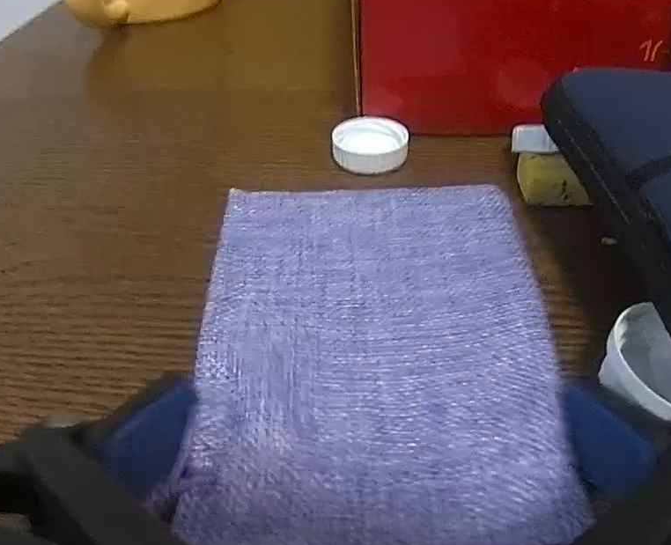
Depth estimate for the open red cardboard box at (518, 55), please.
9.6 inches

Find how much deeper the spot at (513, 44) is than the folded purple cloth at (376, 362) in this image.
2.7 inches

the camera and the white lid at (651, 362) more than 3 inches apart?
Yes

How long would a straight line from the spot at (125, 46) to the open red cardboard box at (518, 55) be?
10.1 inches

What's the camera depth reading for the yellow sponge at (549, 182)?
8.9 inches

